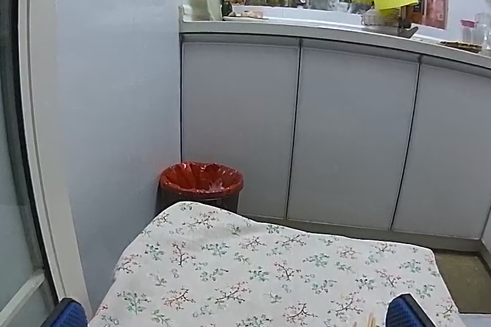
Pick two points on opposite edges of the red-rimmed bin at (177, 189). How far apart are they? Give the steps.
Actual span: about 24.7 cm
Edge pixels: (159, 186), (242, 187)
Apparent span = sqrt((242 - 159)^2 + (187 - 186)^2) = 83 px
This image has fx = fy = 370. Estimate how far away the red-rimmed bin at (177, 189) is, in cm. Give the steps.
Distance = focal length * actual span / apparent span = 370 * 24.7 / 83 = 110.1 cm
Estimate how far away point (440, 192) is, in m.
1.214
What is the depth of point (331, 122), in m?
1.194
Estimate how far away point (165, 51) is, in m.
1.068
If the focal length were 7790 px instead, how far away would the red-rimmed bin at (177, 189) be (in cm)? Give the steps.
Distance = focal length * actual span / apparent span = 7790 * 24.7 / 83 = 2318.2 cm
